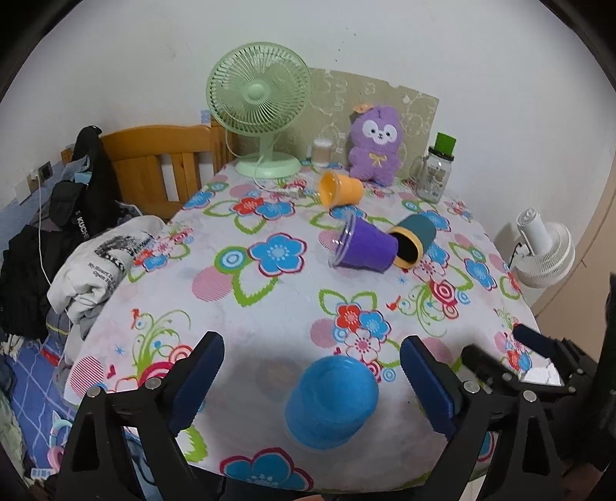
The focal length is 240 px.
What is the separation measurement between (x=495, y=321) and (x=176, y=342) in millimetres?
447

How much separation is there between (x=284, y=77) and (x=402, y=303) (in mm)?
452

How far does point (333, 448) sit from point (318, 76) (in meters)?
0.744

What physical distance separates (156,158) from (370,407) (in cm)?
88.9

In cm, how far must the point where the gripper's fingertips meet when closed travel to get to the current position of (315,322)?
13.8

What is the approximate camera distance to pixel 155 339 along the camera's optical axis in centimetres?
21.9

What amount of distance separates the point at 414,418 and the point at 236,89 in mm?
585

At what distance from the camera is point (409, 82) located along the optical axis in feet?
1.487

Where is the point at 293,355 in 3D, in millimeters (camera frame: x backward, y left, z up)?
(-234, 18, -89)

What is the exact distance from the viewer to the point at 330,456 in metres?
0.160

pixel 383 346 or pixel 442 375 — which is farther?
pixel 383 346

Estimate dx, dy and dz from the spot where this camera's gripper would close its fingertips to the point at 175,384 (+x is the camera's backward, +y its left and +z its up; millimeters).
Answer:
(62, 49, -7)

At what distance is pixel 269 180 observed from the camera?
52.1 cm

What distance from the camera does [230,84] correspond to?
13.53 inches

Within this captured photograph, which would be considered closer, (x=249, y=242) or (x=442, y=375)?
(x=442, y=375)

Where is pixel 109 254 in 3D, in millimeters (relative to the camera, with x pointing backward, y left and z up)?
(-385, 448, 31)

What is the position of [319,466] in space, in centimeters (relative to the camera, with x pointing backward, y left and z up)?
(-15.2, -0.8, -17.1)

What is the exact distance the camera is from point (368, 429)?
18.1 cm

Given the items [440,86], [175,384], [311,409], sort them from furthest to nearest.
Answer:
[440,86]
[311,409]
[175,384]

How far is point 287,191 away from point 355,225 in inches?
8.99

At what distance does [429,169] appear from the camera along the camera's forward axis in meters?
0.501

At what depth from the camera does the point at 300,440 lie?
0.162m

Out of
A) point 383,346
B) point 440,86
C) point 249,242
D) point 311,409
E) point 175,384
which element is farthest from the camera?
point 440,86

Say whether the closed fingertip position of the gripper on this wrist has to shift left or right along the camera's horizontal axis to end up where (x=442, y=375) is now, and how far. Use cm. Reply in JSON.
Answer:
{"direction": "right", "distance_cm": 5.4}

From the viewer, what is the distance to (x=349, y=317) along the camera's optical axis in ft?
0.901

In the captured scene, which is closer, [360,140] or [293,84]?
[293,84]

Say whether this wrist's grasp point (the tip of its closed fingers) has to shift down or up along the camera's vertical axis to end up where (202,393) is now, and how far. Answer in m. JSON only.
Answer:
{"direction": "down", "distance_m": 0.017}
